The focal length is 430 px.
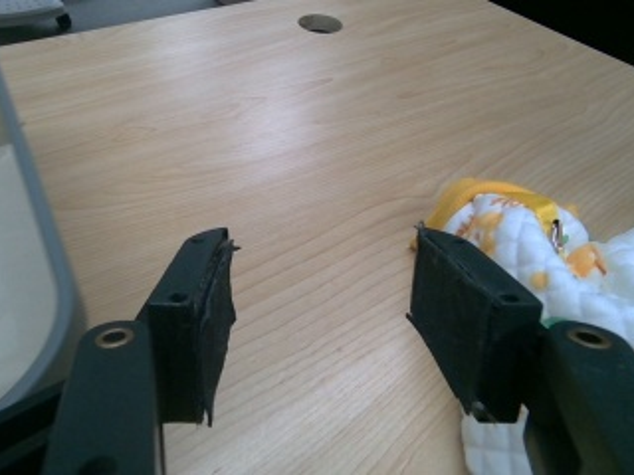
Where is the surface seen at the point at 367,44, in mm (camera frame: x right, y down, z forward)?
(52, -202, 454)

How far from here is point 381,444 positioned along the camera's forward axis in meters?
0.193

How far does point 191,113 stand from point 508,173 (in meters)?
0.249

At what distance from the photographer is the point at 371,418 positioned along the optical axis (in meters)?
0.200

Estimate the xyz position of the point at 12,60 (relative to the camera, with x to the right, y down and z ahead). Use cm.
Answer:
(-27.4, -16.0, 36.1)

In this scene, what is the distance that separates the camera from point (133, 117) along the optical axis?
32.7 cm

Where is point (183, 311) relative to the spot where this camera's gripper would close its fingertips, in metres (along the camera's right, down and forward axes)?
(-0.021, 0.010, -0.043)

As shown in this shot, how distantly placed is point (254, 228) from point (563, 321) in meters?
0.211

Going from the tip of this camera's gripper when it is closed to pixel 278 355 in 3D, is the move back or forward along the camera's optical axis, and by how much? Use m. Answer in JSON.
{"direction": "forward", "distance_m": 0.102}

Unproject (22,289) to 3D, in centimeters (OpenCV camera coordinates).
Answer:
(-15.8, 2.8, 21.6)

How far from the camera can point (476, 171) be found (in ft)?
1.092

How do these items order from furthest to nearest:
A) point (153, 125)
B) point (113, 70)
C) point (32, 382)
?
1. point (113, 70)
2. point (153, 125)
3. point (32, 382)

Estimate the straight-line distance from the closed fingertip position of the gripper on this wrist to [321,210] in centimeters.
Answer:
17.3

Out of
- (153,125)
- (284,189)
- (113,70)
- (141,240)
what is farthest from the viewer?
(113,70)

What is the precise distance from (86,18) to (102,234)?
5.733 ft

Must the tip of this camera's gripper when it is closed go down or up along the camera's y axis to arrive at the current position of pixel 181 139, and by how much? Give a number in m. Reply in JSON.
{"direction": "up", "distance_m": 0.076}

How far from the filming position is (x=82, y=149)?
295 millimetres

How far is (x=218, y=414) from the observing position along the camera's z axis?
0.625 feet

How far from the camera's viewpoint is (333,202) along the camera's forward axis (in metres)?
0.291

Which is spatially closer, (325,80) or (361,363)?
(361,363)

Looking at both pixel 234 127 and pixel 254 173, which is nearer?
pixel 254 173

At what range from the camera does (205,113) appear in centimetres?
34.1

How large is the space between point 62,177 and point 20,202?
32mm

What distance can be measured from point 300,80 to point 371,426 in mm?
303

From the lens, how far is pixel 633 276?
0.598ft

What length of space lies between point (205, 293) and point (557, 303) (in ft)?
0.476

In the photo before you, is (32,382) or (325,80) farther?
(325,80)
